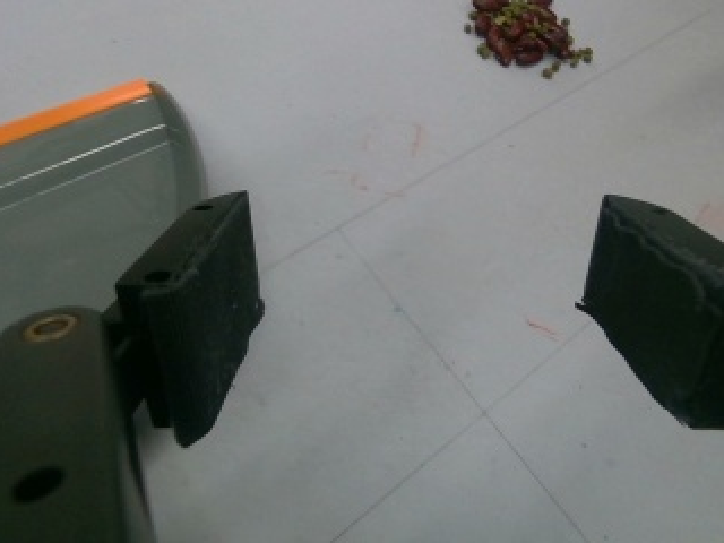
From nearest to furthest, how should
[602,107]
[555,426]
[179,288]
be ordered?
1. [179,288]
2. [555,426]
3. [602,107]

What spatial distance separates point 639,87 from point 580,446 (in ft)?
0.626

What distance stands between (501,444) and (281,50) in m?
0.206

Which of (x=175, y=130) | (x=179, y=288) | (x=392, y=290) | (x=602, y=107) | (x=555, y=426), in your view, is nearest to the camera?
(x=179, y=288)

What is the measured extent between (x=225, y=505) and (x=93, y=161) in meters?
0.147

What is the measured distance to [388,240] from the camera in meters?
0.202

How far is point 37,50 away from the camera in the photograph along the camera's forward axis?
234 millimetres

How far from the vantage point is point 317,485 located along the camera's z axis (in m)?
0.159

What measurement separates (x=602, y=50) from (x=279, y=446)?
25.7cm

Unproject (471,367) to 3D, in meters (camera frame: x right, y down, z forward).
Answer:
(0.041, 0.035, 0.179)

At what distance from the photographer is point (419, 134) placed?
226mm

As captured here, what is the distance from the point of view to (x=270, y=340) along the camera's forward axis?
0.181m

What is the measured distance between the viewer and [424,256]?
0.198m

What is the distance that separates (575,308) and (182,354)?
159 mm

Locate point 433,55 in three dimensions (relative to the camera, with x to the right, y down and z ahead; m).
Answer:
(0.037, -0.111, 0.248)

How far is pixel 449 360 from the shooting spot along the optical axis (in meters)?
0.180

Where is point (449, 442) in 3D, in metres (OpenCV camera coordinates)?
(0.030, 0.059, 0.167)

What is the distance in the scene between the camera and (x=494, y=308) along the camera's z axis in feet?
0.619

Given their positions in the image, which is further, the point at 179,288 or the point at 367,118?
the point at 367,118

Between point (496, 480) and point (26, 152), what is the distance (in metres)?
0.223

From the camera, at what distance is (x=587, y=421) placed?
171 mm

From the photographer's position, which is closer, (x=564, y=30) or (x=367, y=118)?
(x=367, y=118)

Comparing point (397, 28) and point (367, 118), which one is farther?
point (397, 28)
